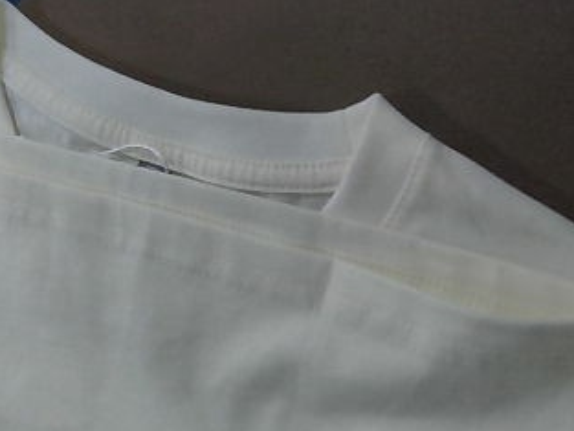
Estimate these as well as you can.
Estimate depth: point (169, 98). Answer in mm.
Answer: 318
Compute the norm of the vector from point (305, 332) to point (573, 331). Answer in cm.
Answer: 8.5
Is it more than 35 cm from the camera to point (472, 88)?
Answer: No.
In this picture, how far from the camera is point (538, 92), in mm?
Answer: 272
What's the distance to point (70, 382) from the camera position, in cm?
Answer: 31.8
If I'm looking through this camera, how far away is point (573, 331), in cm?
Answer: 25.3
